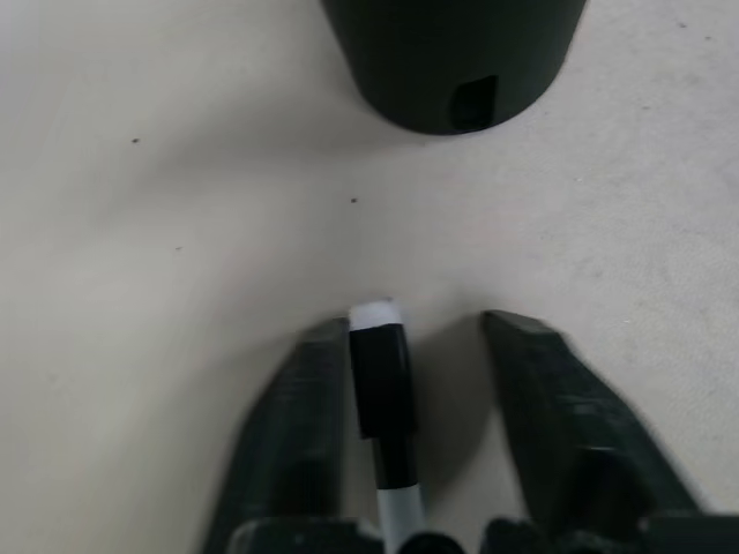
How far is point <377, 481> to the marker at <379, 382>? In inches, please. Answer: approx. 0.9 inches
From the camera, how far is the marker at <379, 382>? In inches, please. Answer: approx. 4.2 inches
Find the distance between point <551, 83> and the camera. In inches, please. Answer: approx. 4.8 inches
